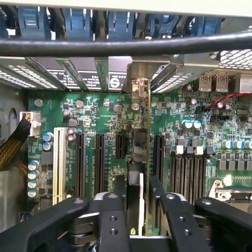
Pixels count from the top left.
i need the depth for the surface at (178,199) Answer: 10.9 centimetres
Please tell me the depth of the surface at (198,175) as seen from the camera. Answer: 22.3 centimetres
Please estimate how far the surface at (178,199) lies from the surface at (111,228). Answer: 4.5 centimetres
